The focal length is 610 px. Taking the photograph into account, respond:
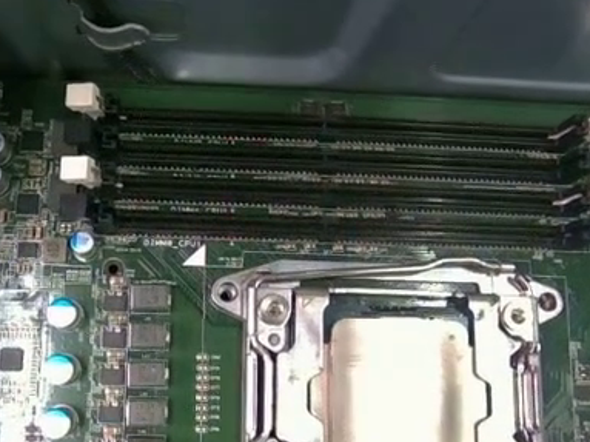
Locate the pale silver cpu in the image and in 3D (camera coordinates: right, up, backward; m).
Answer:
(401, 399), at (0.029, -0.049, -0.167)

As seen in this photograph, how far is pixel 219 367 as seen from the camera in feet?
0.551

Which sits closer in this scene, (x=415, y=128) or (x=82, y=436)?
(x=82, y=436)

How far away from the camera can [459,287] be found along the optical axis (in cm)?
18.2

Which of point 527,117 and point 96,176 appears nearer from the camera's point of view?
point 96,176

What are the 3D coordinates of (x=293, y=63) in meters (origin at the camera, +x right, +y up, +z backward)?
(-0.001, 0.046, -0.187)

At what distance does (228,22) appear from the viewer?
16.7cm

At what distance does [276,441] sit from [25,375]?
0.072 m

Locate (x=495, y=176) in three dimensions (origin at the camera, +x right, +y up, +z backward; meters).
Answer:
(0.060, 0.013, -0.194)

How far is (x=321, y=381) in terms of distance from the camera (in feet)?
0.544

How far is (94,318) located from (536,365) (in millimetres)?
126

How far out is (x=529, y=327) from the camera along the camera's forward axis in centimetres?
18.2

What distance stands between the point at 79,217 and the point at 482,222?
0.385 feet

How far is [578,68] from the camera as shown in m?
0.191

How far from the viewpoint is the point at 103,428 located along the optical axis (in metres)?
0.157

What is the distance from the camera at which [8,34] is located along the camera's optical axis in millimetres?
160

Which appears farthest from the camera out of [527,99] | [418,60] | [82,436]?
[527,99]

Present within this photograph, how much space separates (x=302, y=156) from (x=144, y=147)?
0.047m
